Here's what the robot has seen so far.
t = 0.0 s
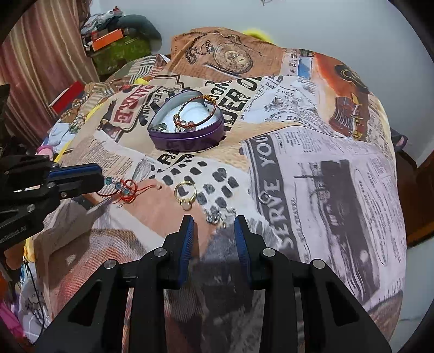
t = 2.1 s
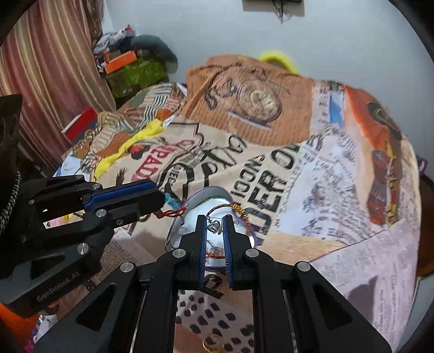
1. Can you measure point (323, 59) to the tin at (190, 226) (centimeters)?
Just about 125.3 centimetres.
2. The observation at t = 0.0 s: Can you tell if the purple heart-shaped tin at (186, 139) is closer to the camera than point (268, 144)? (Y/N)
N
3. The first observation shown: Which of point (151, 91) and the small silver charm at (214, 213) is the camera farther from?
That would be point (151, 91).
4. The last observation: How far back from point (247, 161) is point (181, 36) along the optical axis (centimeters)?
Around 78.1 centimetres, I think.
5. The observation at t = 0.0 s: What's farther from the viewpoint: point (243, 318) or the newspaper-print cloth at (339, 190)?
The newspaper-print cloth at (339, 190) is deeper.
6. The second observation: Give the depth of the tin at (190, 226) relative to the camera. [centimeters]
It's 19.7 centimetres away.
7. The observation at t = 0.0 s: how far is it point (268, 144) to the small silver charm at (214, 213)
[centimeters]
Looks like 9.1 centimetres.
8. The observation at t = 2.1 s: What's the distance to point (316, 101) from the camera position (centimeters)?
About 41.8 centimetres.
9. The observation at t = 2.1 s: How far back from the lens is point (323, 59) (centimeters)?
Approximately 70.0 centimetres.
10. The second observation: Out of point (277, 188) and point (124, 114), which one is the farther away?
Point (124, 114) lies farther out.
